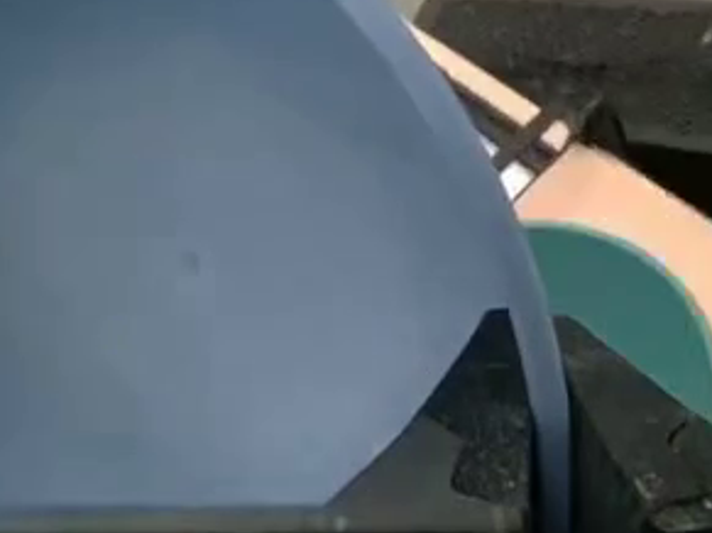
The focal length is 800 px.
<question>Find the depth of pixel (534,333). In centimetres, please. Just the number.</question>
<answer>8.5</answer>
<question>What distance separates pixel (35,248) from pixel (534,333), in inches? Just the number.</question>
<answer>3.7</answer>
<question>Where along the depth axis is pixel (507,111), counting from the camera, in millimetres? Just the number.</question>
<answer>659</answer>
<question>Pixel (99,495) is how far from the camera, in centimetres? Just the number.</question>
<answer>14.9</answer>
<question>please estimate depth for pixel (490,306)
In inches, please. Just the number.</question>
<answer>4.2</answer>
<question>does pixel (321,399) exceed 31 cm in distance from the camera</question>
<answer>No.</answer>
